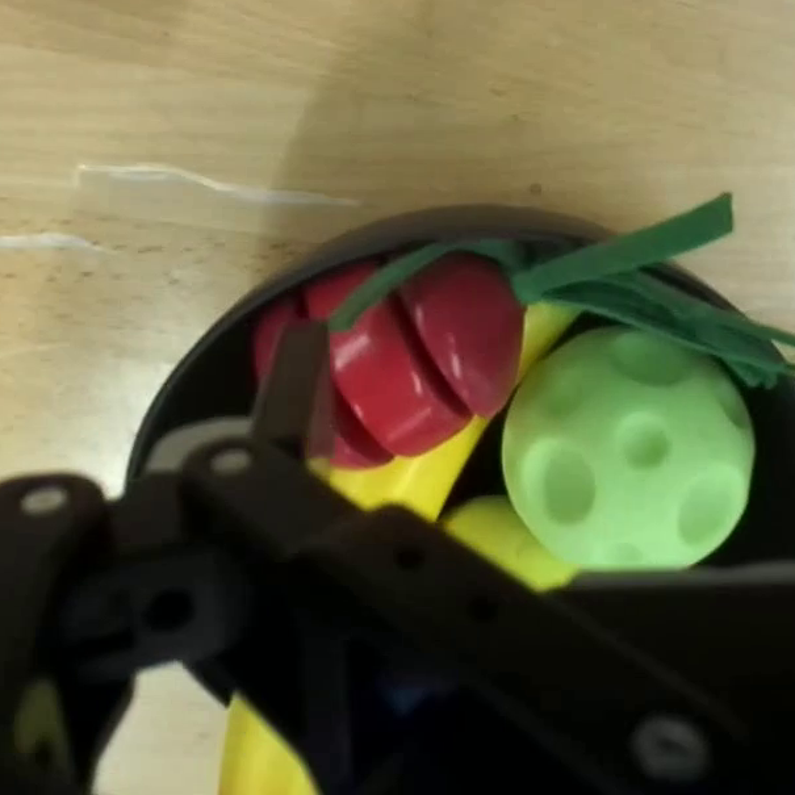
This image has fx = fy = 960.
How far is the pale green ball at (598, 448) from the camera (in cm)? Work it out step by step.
Actual span ≈ 5.9 cm
Opposite edges: (503, 448), (756, 448)
Apparent span = 756 − 503 = 253 px
Distance from the camera = focal length × actual span ÷ apparent span = 960 × 5.9 ÷ 253 = 22.4 cm
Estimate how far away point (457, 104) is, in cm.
25.1
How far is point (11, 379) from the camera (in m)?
0.290
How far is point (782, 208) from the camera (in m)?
0.263
